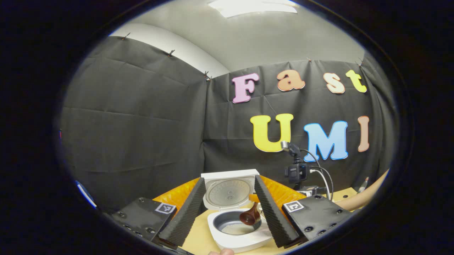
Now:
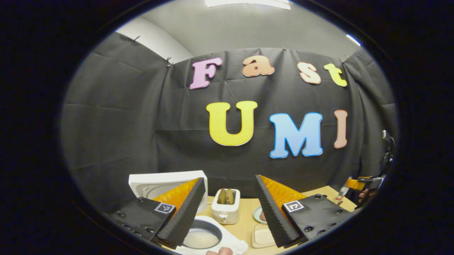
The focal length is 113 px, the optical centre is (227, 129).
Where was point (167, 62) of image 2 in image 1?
[206, 76]
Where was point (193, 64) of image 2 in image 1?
[233, 79]
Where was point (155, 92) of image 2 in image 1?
[200, 105]
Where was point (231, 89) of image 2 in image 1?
[270, 103]
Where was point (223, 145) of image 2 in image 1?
[265, 151]
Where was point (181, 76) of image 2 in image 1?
[223, 90]
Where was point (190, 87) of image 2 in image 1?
[234, 101]
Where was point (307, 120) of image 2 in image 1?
[335, 128]
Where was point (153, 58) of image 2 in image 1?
[193, 72]
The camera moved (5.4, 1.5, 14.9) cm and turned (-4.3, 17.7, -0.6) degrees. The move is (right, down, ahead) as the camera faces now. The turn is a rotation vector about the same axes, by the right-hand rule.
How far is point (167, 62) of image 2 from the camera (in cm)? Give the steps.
Same point in image 1: (206, 76)
Lens distortion: too large to triangulate
Estimated depth ≈ 98.7 cm
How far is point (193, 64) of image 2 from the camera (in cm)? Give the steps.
Same point in image 1: (233, 79)
Lens distortion: too large to triangulate
Estimated depth ≈ 90.5 cm
